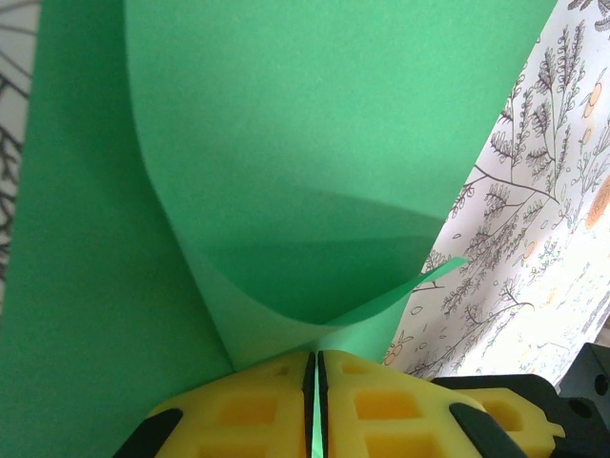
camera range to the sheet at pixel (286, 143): 0.065 m
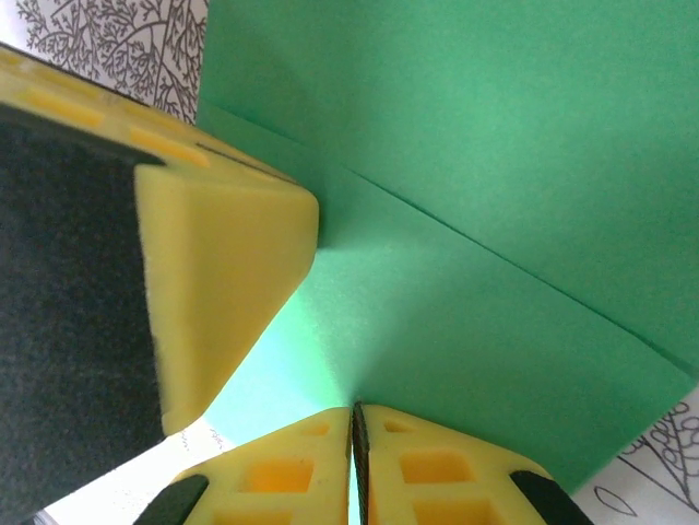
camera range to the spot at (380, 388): 0.087 m
